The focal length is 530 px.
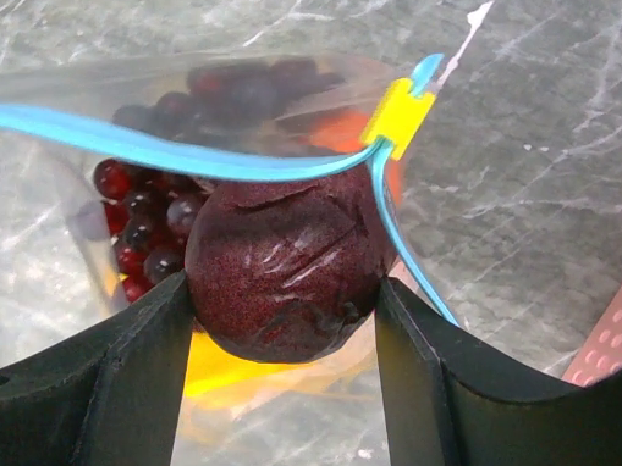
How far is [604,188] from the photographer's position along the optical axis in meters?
0.34

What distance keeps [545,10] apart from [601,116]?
0.257 feet

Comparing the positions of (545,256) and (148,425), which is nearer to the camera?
(148,425)

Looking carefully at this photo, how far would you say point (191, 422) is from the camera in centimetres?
35.0

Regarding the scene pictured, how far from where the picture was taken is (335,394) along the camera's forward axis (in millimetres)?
351

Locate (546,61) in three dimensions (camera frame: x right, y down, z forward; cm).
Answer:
(15.3, -11.2, 34.2)

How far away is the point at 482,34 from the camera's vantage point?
343mm

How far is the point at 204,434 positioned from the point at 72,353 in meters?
0.29

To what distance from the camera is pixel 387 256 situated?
140 mm

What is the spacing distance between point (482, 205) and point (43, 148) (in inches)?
11.73

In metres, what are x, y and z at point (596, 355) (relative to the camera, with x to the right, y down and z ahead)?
(0.169, 0.072, 0.313)

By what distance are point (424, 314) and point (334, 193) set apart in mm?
41

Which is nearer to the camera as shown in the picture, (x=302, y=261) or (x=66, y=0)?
(x=302, y=261)

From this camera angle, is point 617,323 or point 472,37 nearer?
point 617,323

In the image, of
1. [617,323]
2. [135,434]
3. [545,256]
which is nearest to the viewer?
[135,434]

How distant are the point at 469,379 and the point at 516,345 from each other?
0.30m

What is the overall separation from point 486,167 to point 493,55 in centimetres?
7.4

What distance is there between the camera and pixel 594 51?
0.34 m

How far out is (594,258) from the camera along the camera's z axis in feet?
1.12

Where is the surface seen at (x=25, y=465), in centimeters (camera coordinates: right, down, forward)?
(-3.2, 2.6, 5.9)

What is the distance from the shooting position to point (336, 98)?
0.35 m

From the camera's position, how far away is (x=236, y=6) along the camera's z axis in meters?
0.35

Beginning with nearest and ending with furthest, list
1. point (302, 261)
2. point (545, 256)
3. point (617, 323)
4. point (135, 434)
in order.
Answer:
point (135, 434), point (302, 261), point (617, 323), point (545, 256)
